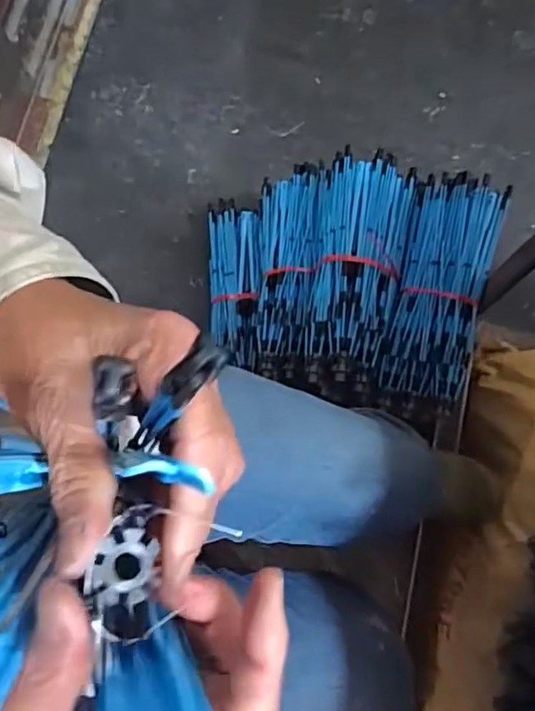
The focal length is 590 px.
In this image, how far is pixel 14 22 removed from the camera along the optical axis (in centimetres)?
107.8

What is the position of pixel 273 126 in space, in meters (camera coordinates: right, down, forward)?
(0.011, -0.431, 1.098)

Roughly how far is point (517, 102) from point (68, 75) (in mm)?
858

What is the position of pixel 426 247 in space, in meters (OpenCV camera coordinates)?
(0.206, -0.140, 0.757)

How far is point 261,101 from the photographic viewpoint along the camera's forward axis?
1102 millimetres

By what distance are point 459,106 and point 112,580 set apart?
1149 mm

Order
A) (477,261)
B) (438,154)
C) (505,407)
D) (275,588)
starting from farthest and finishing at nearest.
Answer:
(438,154) → (505,407) → (477,261) → (275,588)

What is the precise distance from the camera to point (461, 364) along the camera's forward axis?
73.4cm

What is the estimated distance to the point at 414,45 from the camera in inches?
44.11

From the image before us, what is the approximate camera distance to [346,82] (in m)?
1.106

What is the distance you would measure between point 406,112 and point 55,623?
3.702 feet

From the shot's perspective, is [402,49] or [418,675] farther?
[402,49]

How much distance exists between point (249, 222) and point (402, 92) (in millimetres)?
436

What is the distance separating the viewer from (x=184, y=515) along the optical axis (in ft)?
0.567

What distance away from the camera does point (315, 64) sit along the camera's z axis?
1.112 m

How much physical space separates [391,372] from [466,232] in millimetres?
200

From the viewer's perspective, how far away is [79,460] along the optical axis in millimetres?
178

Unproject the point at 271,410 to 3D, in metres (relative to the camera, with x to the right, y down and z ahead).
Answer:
(0.003, 0.042, 0.447)

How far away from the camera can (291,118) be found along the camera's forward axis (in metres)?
1.097

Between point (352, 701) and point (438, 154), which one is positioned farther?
point (438, 154)

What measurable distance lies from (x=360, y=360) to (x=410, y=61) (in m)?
0.697

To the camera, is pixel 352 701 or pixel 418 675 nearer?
pixel 352 701

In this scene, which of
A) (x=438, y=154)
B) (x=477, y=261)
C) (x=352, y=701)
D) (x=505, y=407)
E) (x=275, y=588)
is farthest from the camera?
(x=438, y=154)
